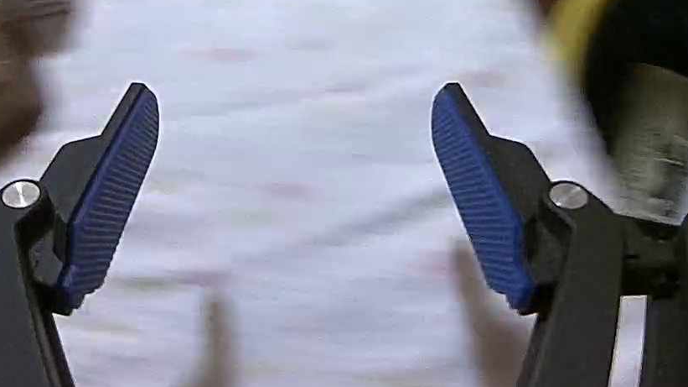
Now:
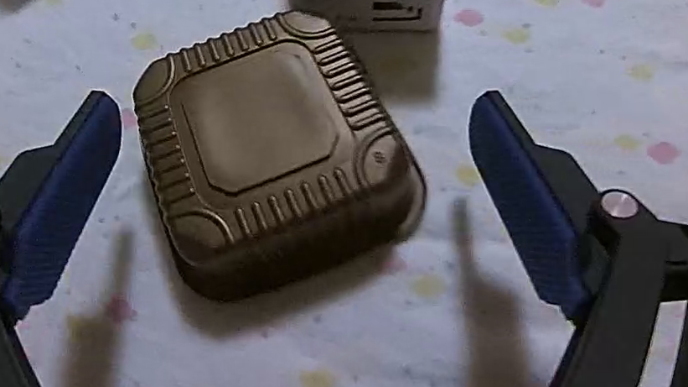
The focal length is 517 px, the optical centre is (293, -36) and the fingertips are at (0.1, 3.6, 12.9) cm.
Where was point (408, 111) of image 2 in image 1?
[59, 59]
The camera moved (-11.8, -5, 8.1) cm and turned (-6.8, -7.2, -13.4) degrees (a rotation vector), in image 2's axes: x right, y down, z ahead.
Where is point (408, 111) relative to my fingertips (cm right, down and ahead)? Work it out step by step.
Same point in image 1: (59, 59)
Lens distortion: too large to triangulate
Depth by eye ≈ 14.9 cm
Right of the camera ≈ 3.5 cm
Down from the camera ≈ 4.4 cm
Offset = (right, down, depth) - fingertips = (3.5, 4.4, 14.9) - (0.1, 3.6, 12.9) = (3.4, 0.8, 2.0) cm
Between the fingers? no
